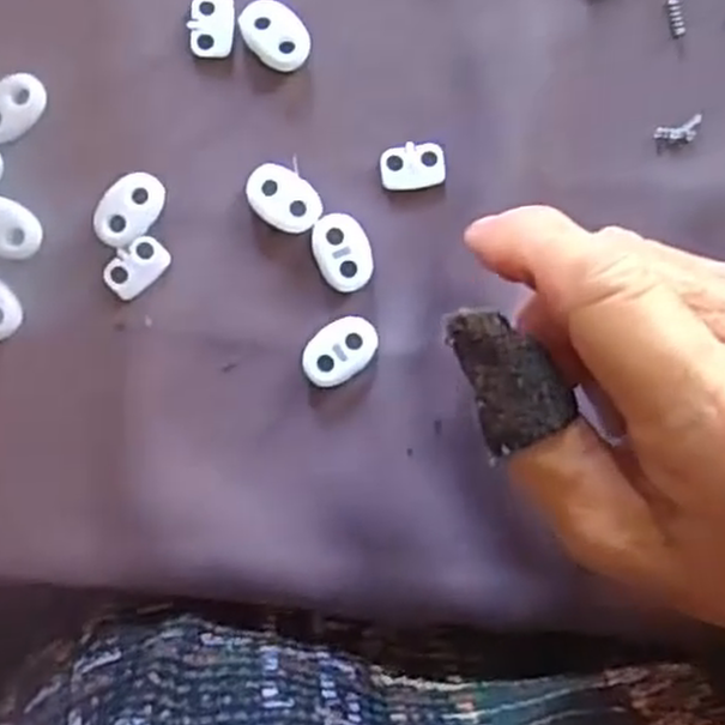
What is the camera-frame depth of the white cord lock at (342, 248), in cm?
26.5
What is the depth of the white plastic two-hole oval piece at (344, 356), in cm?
26.3
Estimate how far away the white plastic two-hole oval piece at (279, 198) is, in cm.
26.6
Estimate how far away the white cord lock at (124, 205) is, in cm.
26.3
